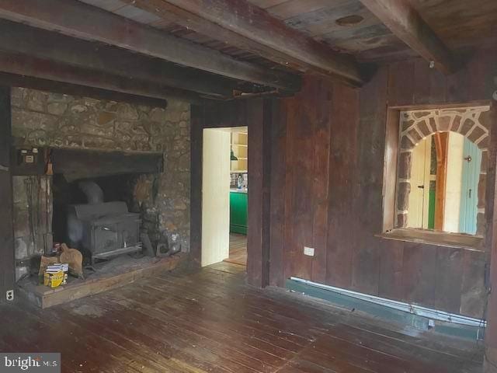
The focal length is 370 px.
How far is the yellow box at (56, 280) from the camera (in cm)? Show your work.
Opposite edges: (43, 276), (67, 276)
Physical span ≈ 21.3 cm
Apparent span = 67 − 43 = 24 px
Depth = focal length × physical span / apparent span = 370 × 21.3 / 24 = 328.4 cm
